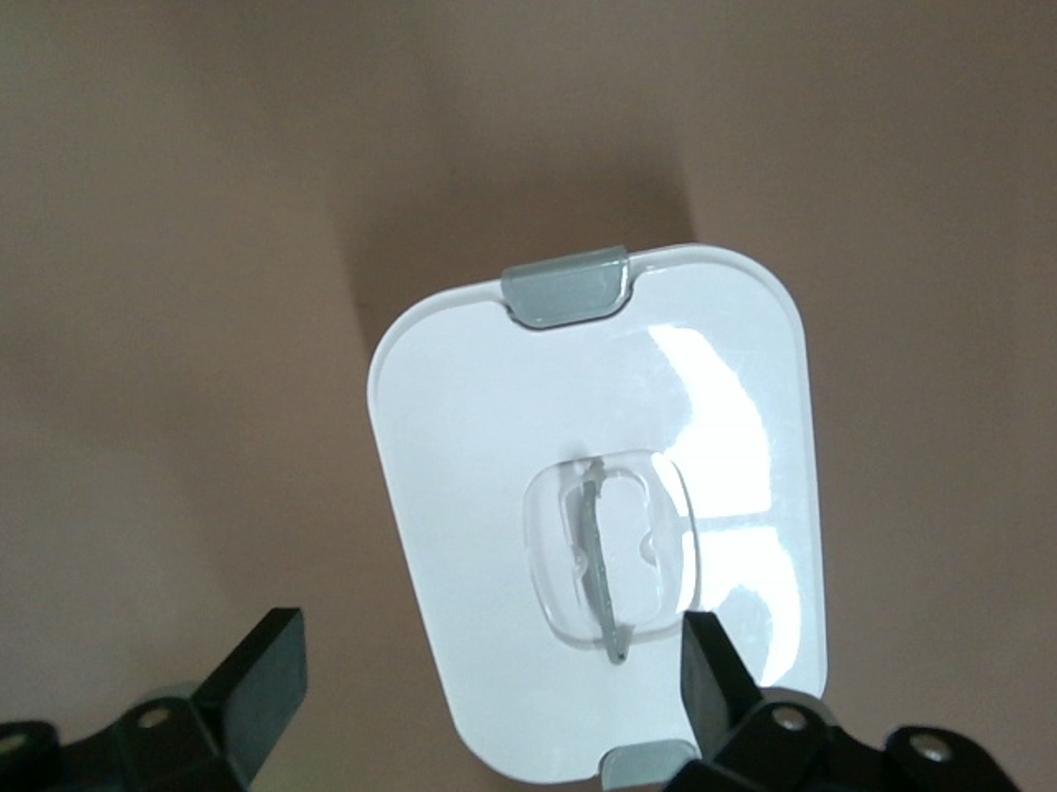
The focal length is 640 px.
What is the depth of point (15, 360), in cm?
49.6
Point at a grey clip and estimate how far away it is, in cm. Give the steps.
Position in the image: (582, 287)
Edges: (505, 302), (629, 278)
Apparent size = sqrt((629 - 505)^2 + (302 - 278)^2) = 126 px
Actual size ≈ 6.2 cm
Depth = focal length * actual size / apparent size = 640 * 6.2 / 126 = 31.5 cm
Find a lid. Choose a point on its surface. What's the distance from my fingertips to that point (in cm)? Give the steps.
Where the fingertips would meet: pixel (493, 644), depth ≈ 16.4 cm
Lid: pixel (600, 457), depth ≈ 35.0 cm
Ahead = object depth - fingertip depth = 35.0 - 16.4 = 18.6 cm
Right of the fingertips ≈ 4.7 cm
Down from the fingertips ≈ -3.2 cm
Total distance = sqrt(ahead^2 + right^2 + down^2) = sqrt(18.6^2 + 4.7^2 + (-3.2)^2) = 19.4 cm
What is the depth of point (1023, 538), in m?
0.53
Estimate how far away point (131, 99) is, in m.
0.44
